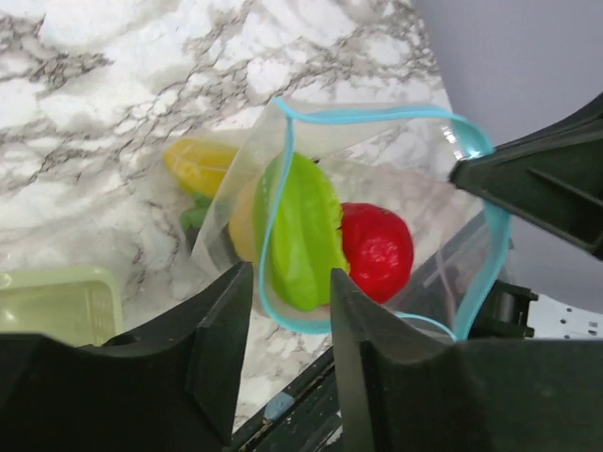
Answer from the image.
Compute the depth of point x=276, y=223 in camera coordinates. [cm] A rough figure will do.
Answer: The camera is 20cm from point x=276, y=223.
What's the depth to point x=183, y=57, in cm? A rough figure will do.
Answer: Maybe 38cm.
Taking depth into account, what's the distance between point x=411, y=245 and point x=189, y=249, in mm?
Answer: The distance is about 219mm.
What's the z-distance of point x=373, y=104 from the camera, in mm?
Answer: Roughly 554mm.
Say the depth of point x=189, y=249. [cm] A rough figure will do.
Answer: The depth is 36cm.
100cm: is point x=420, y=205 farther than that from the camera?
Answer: No.
